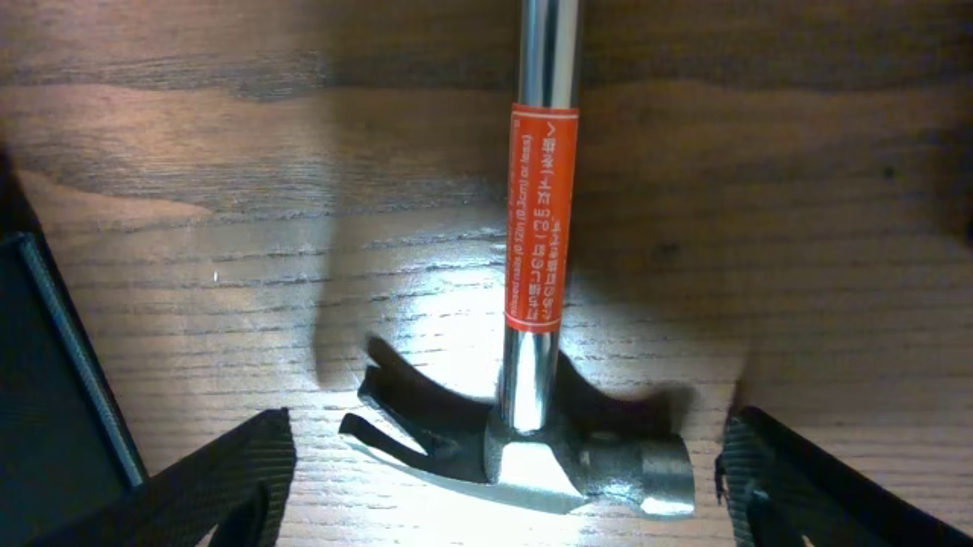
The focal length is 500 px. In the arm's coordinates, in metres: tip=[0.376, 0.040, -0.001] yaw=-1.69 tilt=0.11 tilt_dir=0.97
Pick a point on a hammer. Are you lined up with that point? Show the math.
Hammer: at (531, 456)
Going straight down, the gripper lands at: (480, 452)
Offset right in the picture: about 0.010 m
Offset up in the picture: about 0.003 m
Picture right, in the arm's axes = (cos(yaw), sin(yaw)) = (cos(-1.69), sin(-1.69)) = (-0.119, -0.993)
Picture up, in the arm's axes = (-sin(yaw), cos(yaw)) = (0.993, -0.119)
Move = offset right * picture right + offset up * picture up = 0.010 * (-0.119, -0.993) + 0.003 * (0.993, -0.119) = (0.002, -0.010) m
Goal = tip + move = (0.376, 0.040) + (0.002, -0.010) = (0.378, 0.030) m
Length of the move = sqrt(0.002^2 + (-0.010)^2) = 0.010 m
Lined up (within 0.02 m)? 0.010 < 0.02, so yes
